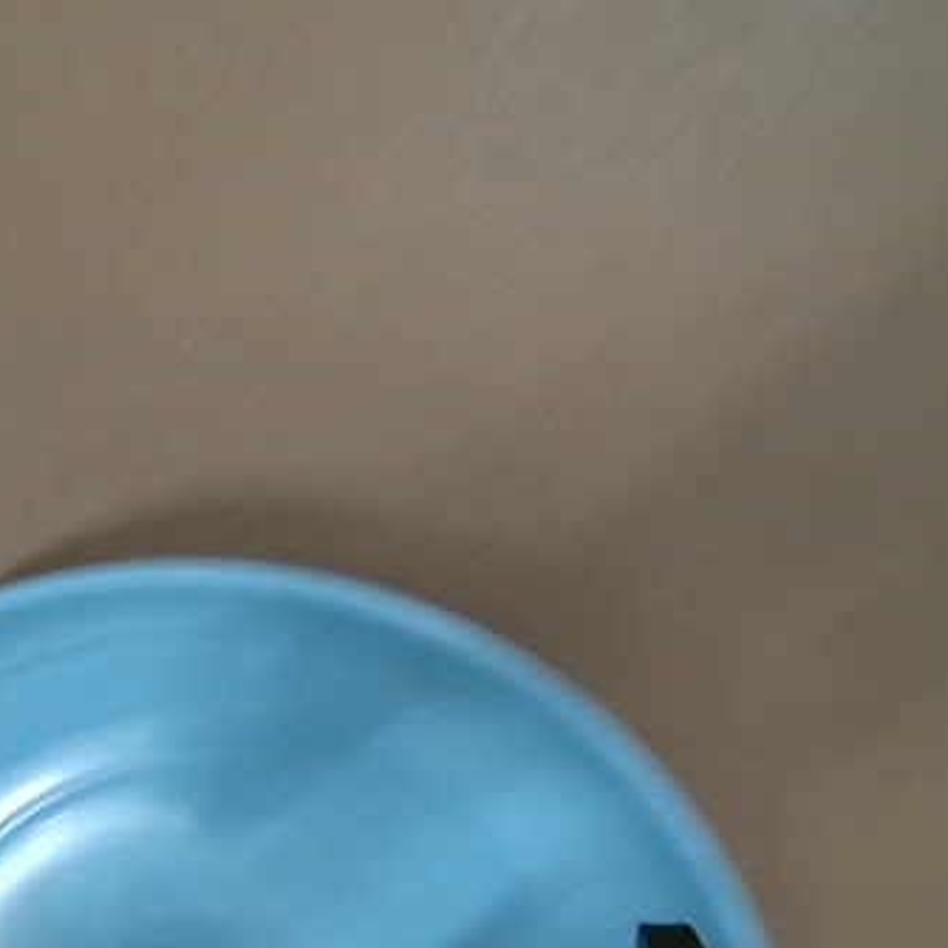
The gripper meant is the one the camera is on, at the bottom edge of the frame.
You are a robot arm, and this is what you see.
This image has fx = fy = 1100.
Question: How far forward is the plate seen at <307, 867>, measured from the fingertips along where the gripper points? (in millimetres) No need to be exact. Tell me briefly.
Answer: The plate seen at <307, 867> is 34 mm ahead.

Question: What lateral offset do the fingertips have to make up to be aligned with the plate seen at <307, 867>? (in millimetres) No need to be exact. Tell me briefly.
Answer: For the plate seen at <307, 867>: 3 mm to the left.

